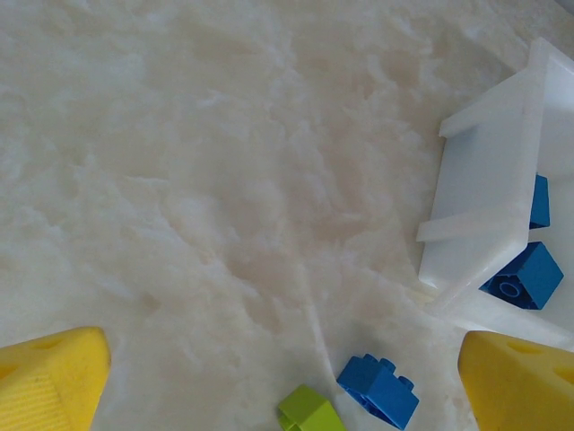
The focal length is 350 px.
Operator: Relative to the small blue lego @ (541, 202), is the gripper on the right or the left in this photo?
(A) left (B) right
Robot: (A) left
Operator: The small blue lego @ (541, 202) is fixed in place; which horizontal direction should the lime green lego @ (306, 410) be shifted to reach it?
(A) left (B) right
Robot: (B) right
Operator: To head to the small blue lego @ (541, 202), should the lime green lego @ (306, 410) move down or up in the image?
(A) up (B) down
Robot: (A) up
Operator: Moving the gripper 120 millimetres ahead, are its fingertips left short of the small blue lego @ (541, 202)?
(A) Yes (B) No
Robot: (A) Yes
